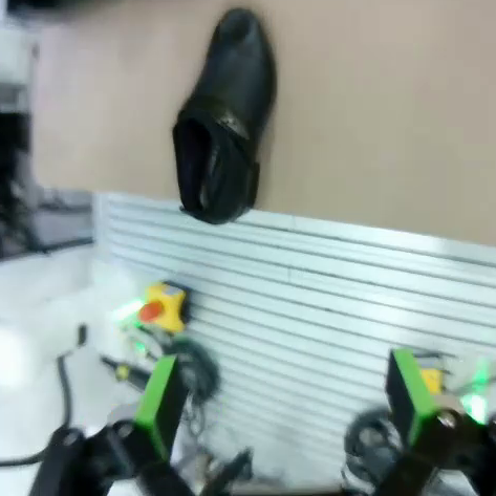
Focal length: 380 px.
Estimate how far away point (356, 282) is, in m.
0.59
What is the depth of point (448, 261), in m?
0.51
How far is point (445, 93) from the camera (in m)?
0.35
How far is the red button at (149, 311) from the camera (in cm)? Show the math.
True size ≈ 5.4 cm
Opposite edges: (138, 317), (163, 305)
Apparent size = sqrt((163 - 138)^2 + (317 - 305)^2) = 28 px
Distance from the camera = focal length * true size / apparent size = 380 * 5.4 / 28 = 73.3 cm
